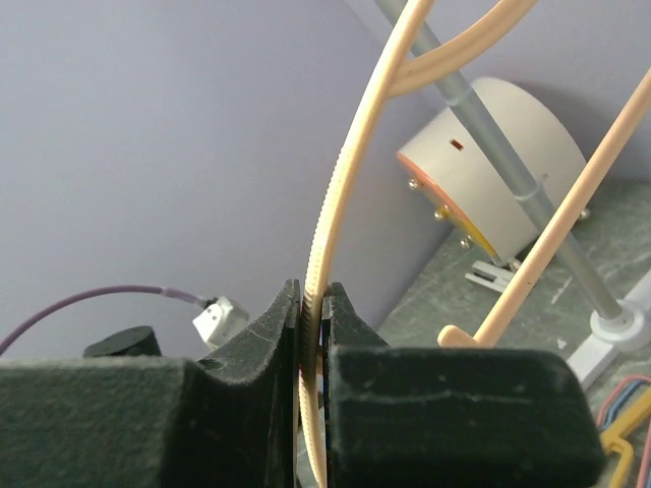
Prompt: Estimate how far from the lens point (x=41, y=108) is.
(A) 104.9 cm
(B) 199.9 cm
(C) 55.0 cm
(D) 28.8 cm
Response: C

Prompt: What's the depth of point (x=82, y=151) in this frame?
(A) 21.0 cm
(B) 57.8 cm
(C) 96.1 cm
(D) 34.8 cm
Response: B

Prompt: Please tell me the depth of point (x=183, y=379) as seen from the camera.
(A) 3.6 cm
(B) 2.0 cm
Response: A

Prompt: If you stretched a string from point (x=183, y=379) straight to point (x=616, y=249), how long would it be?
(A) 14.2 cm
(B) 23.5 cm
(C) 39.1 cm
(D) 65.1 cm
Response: D

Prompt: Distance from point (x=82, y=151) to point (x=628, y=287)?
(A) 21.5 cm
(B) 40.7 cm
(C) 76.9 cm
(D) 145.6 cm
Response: C

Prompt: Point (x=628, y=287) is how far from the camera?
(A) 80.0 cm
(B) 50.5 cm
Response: B

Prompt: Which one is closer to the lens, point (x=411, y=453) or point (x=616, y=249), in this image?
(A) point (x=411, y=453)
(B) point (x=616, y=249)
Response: A

